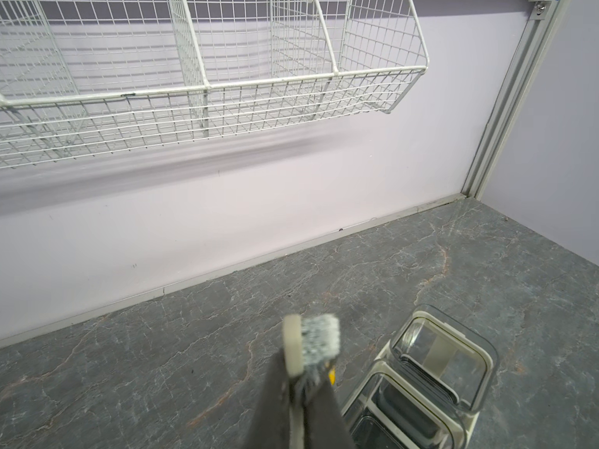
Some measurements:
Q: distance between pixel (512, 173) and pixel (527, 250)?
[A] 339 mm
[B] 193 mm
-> B
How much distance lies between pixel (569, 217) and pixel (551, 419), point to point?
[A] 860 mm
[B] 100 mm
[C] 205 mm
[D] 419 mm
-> D
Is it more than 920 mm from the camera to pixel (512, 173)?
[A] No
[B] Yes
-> A
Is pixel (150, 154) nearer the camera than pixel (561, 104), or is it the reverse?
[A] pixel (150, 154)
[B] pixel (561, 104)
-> A
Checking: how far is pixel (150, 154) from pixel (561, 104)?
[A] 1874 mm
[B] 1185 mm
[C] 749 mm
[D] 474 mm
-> C
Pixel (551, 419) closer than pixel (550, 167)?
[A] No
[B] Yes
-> B
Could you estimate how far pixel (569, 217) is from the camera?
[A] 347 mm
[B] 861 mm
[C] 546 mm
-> C
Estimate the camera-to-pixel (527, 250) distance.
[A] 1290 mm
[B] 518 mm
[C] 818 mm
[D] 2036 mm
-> B
